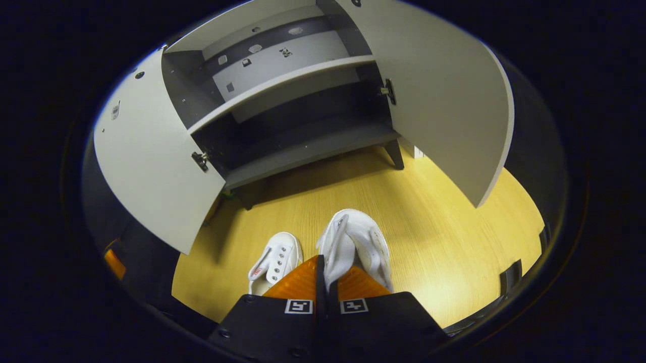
The offset in depth of point (433, 188) relative to point (436, 256) is 11.3 centimeters.
The front-to-back separation from point (348, 304) back to point (293, 285) is 2.5 centimeters.
Point (261, 173) sits 35.8 centimeters from the camera.
Of point (229, 87) and point (200, 136), the one farther from the camera is point (229, 87).
